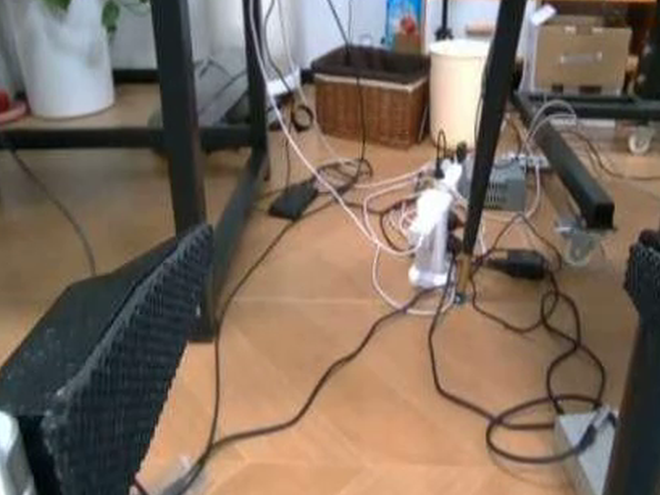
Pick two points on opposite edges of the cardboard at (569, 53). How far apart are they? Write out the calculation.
True size ≈ 36.4 cm
Edge pixels: (535, 51), (626, 57)
Size in pixels = √((626 - 535)² + (57 - 51)²) = 91 px
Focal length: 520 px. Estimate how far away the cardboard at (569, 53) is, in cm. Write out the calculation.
Depth = focal length · true size / size in pixels = 520 · 36.4 / 91 = 208.0 cm
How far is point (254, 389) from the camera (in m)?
0.96
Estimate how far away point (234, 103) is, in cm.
189.4
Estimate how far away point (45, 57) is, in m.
2.09
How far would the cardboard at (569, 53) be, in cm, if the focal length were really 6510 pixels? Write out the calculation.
Depth = focal length · true size / size in pixels = 6510 · 36.4 / 91 = 2604.0 cm
